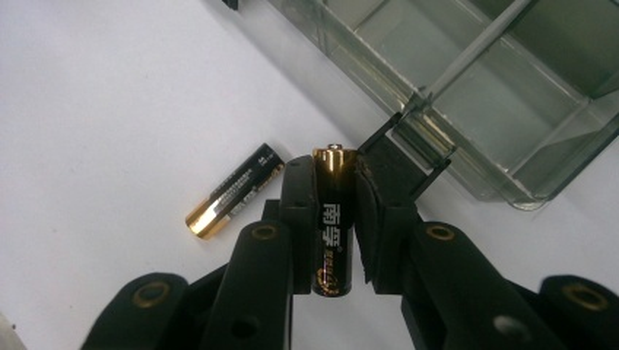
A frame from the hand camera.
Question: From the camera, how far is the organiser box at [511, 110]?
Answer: 13.8 cm.

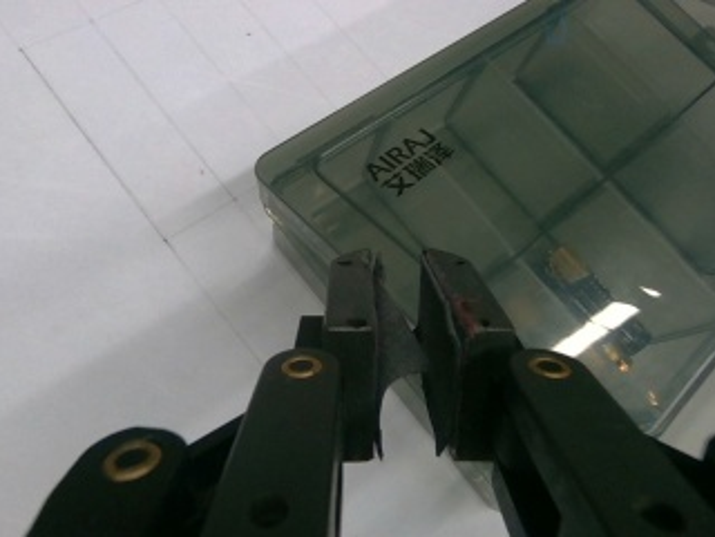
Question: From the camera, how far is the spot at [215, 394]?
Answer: 16.3 cm.

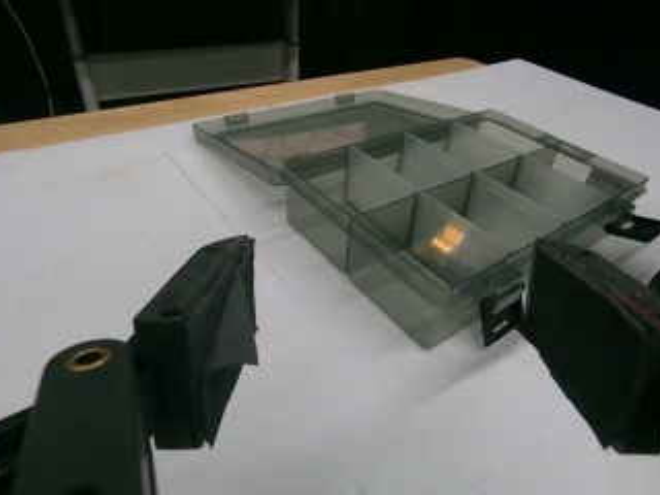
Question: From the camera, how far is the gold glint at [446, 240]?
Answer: 23.8 cm.

